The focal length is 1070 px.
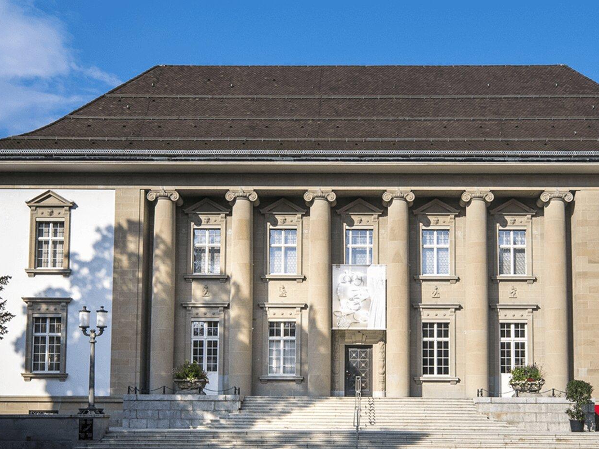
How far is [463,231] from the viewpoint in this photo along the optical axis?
1485 inches

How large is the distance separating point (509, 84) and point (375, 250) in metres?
9.62

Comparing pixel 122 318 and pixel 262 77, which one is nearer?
pixel 122 318

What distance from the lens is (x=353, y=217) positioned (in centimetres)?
3836

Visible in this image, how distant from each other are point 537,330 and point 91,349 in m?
15.3

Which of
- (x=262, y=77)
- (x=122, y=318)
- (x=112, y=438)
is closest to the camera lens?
(x=112, y=438)

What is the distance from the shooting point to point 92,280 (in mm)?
37092

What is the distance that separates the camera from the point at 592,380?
35393mm

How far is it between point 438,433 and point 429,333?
254 inches

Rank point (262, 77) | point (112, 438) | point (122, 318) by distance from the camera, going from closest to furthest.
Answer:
point (112, 438)
point (122, 318)
point (262, 77)

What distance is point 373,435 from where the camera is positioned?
3092 cm

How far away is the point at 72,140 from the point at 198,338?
27.4ft

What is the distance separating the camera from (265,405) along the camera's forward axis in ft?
114

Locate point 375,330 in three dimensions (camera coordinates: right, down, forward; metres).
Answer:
(2.69, 3.75, 37.60)

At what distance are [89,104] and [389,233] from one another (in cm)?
1284

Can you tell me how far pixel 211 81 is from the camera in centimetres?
4311

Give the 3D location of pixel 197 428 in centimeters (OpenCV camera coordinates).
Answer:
(-311, 623, 3267)

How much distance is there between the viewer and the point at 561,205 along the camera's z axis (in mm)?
36497

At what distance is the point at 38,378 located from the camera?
36.4 meters

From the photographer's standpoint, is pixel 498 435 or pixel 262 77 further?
pixel 262 77

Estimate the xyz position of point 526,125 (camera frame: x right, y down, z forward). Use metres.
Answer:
(8.39, -3.66, 39.10)

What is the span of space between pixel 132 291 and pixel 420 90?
14031 mm

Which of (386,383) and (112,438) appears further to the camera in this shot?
(386,383)
